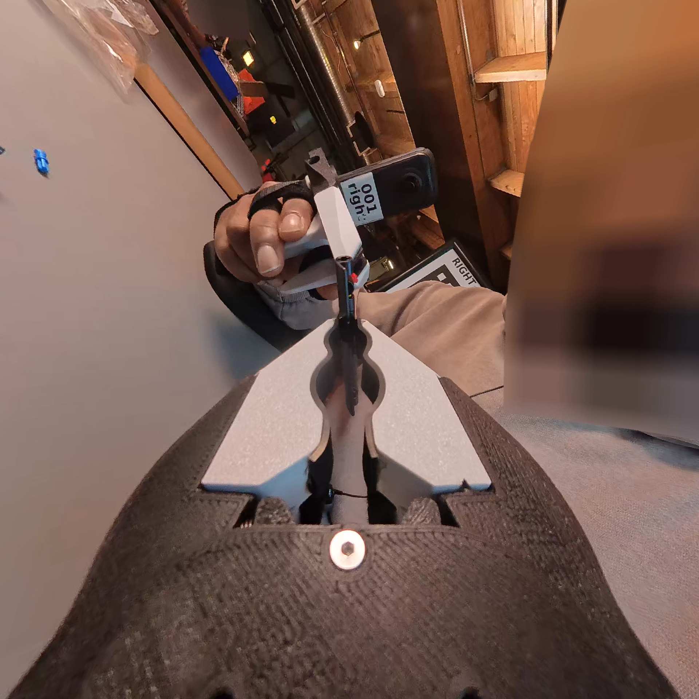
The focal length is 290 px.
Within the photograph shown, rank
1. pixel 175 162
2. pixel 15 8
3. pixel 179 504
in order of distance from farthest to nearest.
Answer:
pixel 175 162
pixel 15 8
pixel 179 504

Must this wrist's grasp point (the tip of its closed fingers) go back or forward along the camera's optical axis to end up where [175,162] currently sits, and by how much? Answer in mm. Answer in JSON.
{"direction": "forward", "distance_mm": 263}

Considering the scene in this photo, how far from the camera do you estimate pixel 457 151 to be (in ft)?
12.169

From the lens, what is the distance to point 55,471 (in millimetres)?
105

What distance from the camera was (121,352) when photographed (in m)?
0.158

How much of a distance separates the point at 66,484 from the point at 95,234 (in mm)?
163

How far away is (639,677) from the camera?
41 millimetres

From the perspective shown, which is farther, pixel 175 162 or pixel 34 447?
pixel 175 162

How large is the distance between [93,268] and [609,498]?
14.97 inches

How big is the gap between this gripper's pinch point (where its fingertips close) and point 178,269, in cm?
19.4

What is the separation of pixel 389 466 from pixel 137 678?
0.050 metres

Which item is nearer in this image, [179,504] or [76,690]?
[76,690]

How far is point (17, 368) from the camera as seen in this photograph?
0.112m

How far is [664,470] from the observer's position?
8.70 inches

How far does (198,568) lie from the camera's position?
48 mm

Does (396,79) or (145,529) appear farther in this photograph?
(396,79)

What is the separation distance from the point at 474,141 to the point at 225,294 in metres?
4.465

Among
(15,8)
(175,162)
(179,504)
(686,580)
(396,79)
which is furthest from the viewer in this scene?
(396,79)

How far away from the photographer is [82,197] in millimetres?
199

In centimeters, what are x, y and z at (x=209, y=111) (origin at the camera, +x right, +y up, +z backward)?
(-40.6, 69.2, -85.3)

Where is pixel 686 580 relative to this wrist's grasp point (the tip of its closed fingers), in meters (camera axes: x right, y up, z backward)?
(0.207, -0.157, -0.028)

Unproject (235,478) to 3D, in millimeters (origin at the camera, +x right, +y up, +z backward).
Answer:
(-25, -29, -65)

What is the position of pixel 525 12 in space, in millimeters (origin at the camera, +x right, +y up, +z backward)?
(1605, 3063, -2668)

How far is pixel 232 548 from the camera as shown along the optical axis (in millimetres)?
50

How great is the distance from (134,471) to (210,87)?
279.6 cm

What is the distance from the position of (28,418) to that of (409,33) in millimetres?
4706

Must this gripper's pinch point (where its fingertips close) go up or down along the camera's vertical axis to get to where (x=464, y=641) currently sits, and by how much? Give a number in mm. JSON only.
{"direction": "down", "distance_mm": 55}
